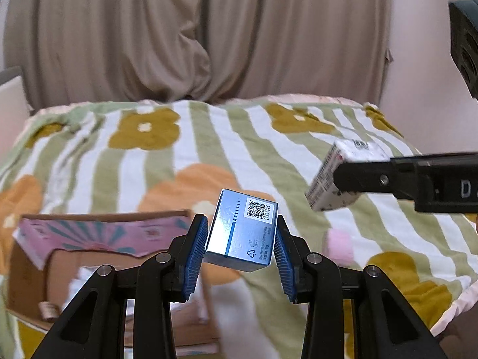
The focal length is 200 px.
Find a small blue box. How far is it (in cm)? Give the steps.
Pixel: (241, 235)
Opposite edges: (211, 224), (274, 240)
Span in the image = sqrt((274 - 211)^2 + (240 - 224)^2) = 65 px
Actual span ≈ 3.2 cm
Depth = focal length * actual span / span in the image = 200 * 3.2 / 65 = 9.8 cm
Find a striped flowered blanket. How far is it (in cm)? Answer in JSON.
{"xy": [108, 156], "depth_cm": 46.1}
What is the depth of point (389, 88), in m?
0.901
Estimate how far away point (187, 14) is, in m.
0.615
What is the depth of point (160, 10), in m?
0.583
